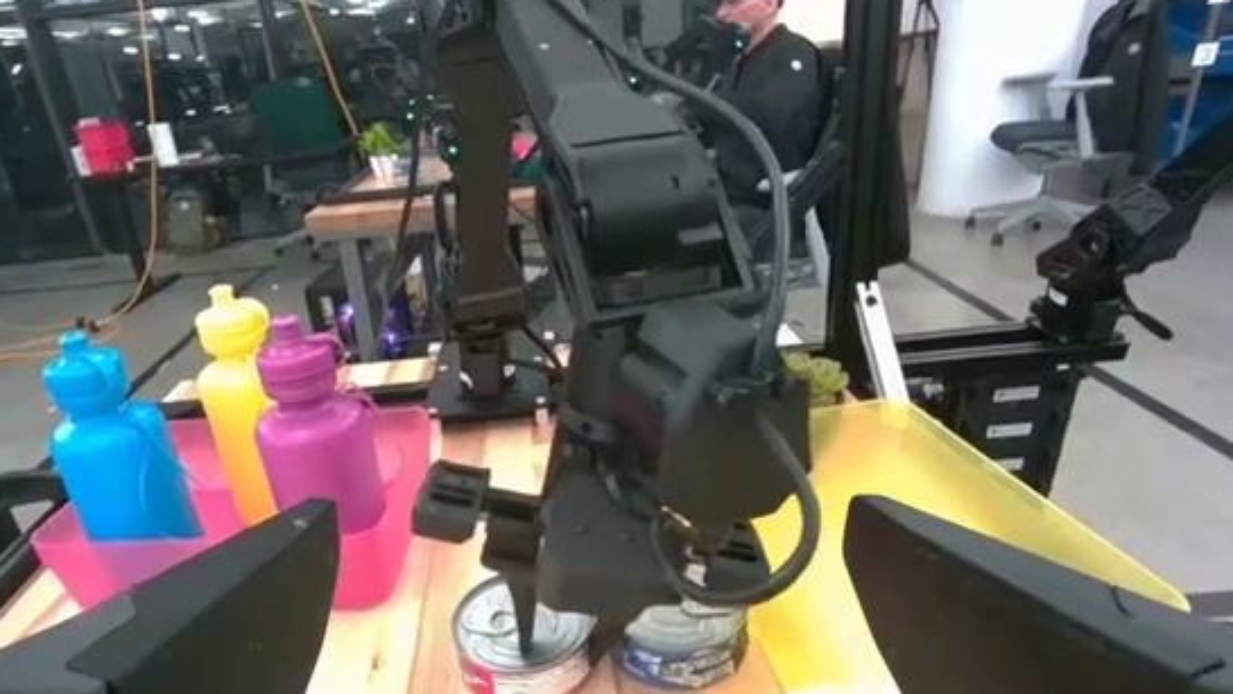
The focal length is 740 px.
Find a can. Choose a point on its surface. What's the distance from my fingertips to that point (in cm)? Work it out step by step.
Where the fingertips would meet: pixel (606, 528), depth ≈ 11.0 cm
Can: pixel (521, 683), depth ≈ 39.9 cm
Ahead = object depth - fingertip depth = 39.9 - 11.0 = 28.9 cm
Right of the fingertips ≈ -2.0 cm
Down from the fingertips ≈ 13.6 cm
Distance = √(ahead² + right² + down²) = √(28.9² + (-2.0)² + 13.6²) = 32.0 cm
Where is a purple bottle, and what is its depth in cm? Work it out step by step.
Location: (315, 426)
Edges: (255, 432), (372, 417)
Size in pixels = √((372 - 255)² + (432 - 417)²) = 118 px
Actual size ≈ 7.3 cm
Depth = focal length × actual size / size in pixels = 740 × 7.3 / 118 = 45.8 cm
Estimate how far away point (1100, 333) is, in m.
0.72
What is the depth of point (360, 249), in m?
2.01
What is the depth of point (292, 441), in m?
0.46
